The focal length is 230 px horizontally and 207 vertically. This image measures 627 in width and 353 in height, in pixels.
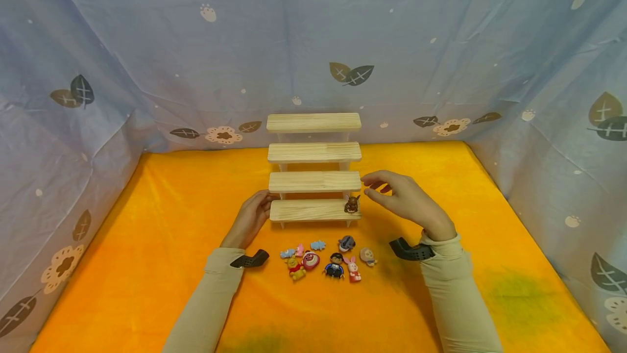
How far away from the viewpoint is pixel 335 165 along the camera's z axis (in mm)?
666

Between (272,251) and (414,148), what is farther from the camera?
(414,148)

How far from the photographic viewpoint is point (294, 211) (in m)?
0.493

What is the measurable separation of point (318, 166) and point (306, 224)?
21.0cm

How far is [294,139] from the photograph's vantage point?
66.4cm

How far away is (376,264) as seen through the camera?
1.578ft

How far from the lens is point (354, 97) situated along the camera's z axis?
1.707 feet

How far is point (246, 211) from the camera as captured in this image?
47.6 cm

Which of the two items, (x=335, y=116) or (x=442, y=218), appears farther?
(x=335, y=116)

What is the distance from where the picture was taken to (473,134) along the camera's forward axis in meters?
0.660

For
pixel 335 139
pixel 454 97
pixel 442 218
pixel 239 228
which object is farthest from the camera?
pixel 335 139

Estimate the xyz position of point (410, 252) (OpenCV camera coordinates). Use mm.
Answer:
(158, 134, 368)

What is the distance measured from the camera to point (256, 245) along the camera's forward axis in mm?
501

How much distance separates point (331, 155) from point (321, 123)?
77mm

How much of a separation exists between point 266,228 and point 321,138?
0.313 meters

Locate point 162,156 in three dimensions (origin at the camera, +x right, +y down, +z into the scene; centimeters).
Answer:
(-44.4, -6.6, 67.5)

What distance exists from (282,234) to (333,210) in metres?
0.134

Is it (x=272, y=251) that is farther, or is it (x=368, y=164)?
(x=368, y=164)

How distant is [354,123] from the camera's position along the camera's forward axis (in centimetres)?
48.6

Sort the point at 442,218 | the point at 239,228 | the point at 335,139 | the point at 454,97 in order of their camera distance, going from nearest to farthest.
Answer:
the point at 442,218 < the point at 239,228 < the point at 454,97 < the point at 335,139

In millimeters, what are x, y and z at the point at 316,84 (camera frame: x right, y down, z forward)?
(8, -219, 488)

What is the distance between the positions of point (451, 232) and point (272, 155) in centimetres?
35.6

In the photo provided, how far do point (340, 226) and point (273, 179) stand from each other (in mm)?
197
